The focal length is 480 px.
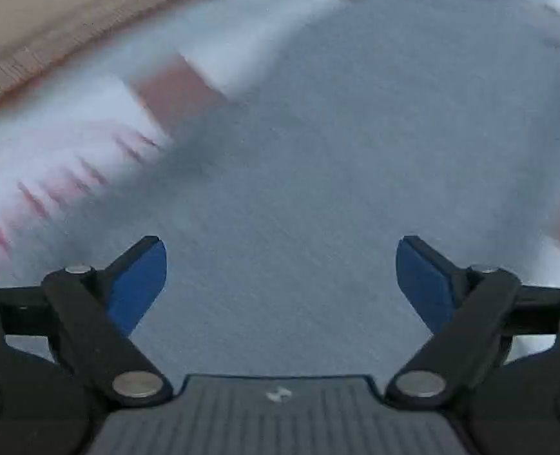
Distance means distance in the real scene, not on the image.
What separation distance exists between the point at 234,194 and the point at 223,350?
0.276 feet

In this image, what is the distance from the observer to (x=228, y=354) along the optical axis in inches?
9.17

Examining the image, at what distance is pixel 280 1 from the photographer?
11.86 inches

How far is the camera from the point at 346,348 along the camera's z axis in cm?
24.3

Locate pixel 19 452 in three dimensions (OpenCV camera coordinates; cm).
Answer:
(-3.3, 3.0, 5.0)

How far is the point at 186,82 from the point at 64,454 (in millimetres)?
245

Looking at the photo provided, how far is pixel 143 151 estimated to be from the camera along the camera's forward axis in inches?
9.97

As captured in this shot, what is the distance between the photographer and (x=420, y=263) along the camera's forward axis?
0.402ft

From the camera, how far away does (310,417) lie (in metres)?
0.061

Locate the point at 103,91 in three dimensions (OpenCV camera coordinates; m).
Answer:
(-0.100, -0.075, 0.250)

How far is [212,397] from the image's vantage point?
64 mm

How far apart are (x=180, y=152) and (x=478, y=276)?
0.639 ft

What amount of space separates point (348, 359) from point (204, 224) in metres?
0.103

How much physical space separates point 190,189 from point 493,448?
22.3cm

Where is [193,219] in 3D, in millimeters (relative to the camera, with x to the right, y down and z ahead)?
(-46, -4, 252)

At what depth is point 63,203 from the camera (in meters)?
0.233

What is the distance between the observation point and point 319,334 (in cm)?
24.4
